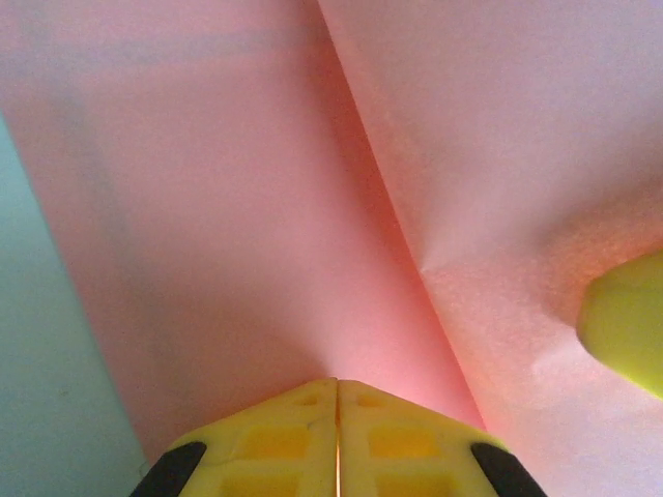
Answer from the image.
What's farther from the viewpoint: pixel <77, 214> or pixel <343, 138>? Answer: pixel <343, 138>
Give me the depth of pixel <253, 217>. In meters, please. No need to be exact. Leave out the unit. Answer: 0.08
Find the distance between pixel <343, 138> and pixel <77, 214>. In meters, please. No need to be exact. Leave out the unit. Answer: 0.06
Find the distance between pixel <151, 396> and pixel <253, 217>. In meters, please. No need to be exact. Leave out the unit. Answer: 0.04
